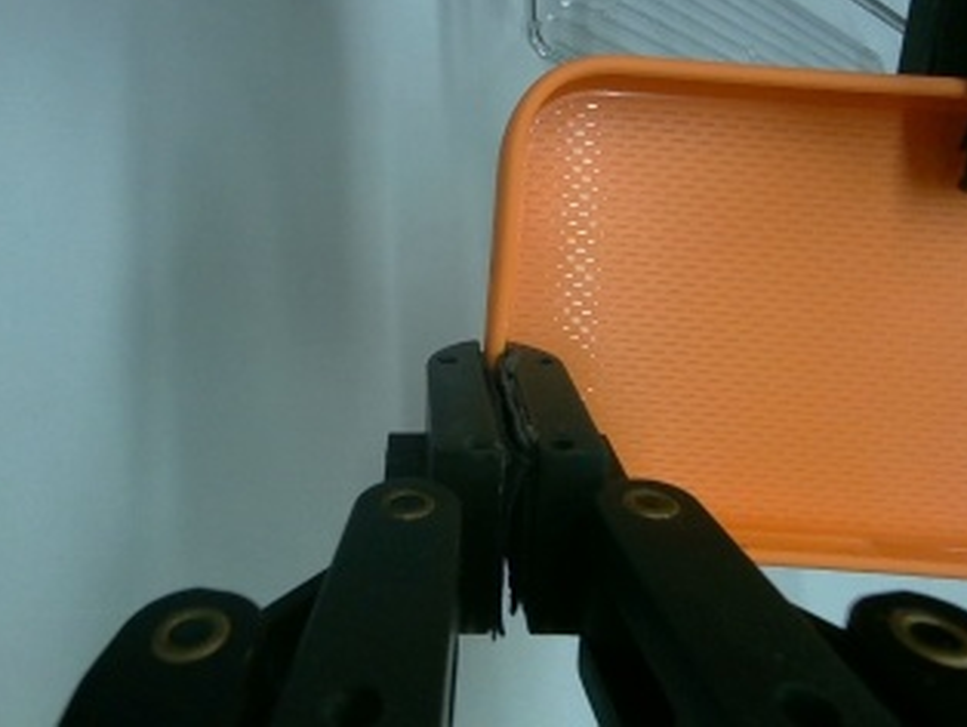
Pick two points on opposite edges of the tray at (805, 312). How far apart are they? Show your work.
True size ≈ 7.3 cm
Edges: (778, 560), (810, 72)
Apparent size = sqrt((810 - 778)^2 + (560 - 72)^2) = 489 px
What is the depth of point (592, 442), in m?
0.07
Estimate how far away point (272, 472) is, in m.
0.16
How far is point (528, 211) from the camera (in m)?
0.10
